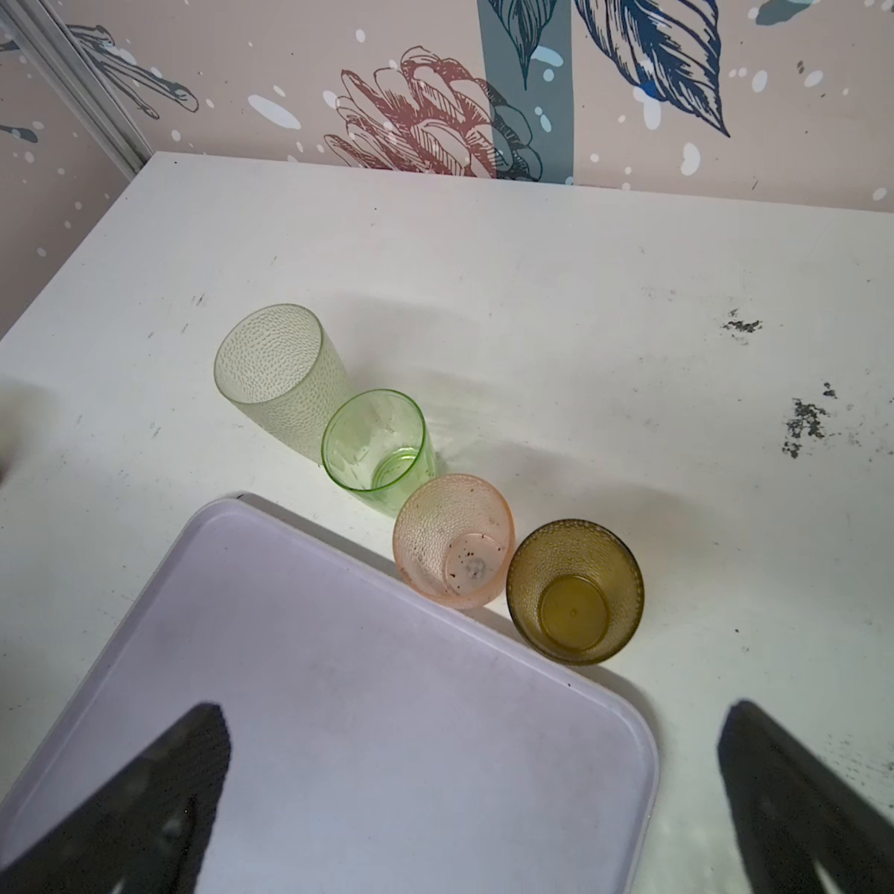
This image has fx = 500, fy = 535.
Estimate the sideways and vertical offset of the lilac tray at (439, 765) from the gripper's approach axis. 0.8 in to the left, 8.8 in down
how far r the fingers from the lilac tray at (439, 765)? 10.3 in
